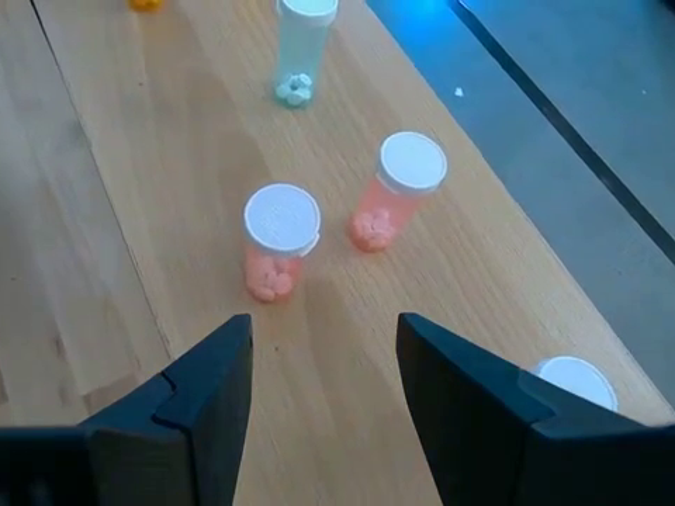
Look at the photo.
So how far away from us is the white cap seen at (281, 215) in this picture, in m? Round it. Estimated at 0.16 m.
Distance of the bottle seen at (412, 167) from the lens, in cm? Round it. It's roughly 17 cm from the lens.
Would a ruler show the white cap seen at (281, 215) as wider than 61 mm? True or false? False.
